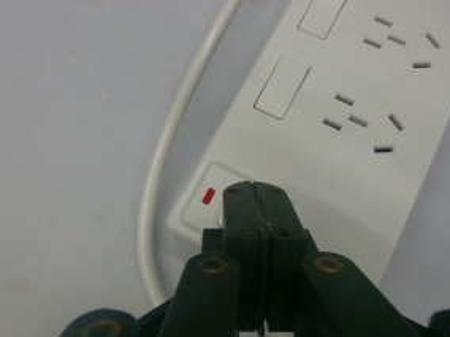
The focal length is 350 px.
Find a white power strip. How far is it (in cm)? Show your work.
Position in the image: (330, 132)
Opposite edges: (245, 79), (431, 157)
Apparent size = √((431 − 245)² + (157 − 79)²) = 202 px
True size ≈ 8.3 cm
Distance from the camera = focal length × true size / apparent size = 350 × 8.3 / 202 = 14.4 cm
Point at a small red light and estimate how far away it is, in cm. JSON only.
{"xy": [208, 195], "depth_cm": 13.7}
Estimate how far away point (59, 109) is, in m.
0.177
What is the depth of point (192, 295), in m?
0.065
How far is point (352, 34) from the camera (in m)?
0.152
